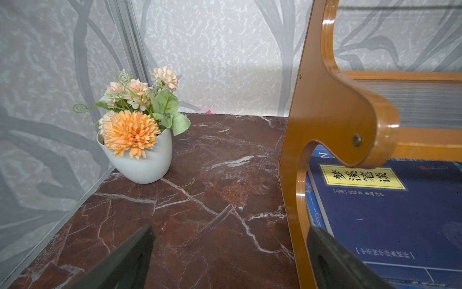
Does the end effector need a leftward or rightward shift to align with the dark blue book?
right

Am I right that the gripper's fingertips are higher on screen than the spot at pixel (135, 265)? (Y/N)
Y

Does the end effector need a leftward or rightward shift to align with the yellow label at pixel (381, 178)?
right

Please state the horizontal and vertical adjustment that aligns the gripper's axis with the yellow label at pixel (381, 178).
right by 192 millimetres, down by 41 millimetres

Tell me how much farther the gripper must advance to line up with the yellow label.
103 millimetres

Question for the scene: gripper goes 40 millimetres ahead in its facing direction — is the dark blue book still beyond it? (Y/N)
Y

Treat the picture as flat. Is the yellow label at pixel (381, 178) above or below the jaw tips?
above

